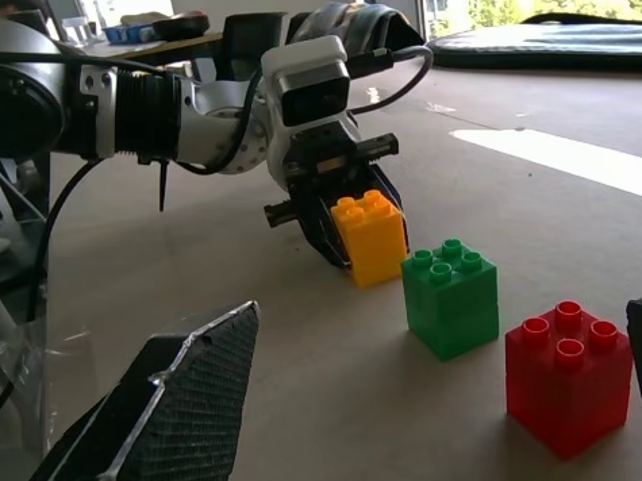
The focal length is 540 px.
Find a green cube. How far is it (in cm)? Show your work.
Position in the image: (450, 284)
Edges: (445, 241), (458, 354)
Apparent span = sqrt((458 - 445)^2 + (354 - 241)^2) = 114 px
True span ≈ 5.1 cm
Distance from the camera = focal length * true span / apparent span = 540 * 5.1 / 114 = 24.2 cm
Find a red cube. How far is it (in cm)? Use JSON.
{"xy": [566, 357], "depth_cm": 16.9}
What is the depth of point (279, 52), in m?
0.305
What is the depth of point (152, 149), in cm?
37.4
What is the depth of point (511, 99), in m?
0.597
